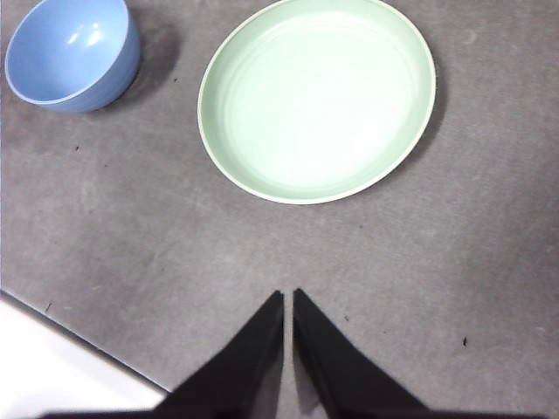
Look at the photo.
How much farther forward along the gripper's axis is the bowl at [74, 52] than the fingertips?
0.361 m
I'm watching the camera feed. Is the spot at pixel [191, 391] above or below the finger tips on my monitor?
below
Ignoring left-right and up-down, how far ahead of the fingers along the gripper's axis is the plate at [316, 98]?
0.267 m
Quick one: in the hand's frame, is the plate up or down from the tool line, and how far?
up: 0.036 m
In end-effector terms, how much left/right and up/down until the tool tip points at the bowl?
left: 0.231 m and up: 0.074 m
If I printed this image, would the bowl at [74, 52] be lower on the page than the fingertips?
no
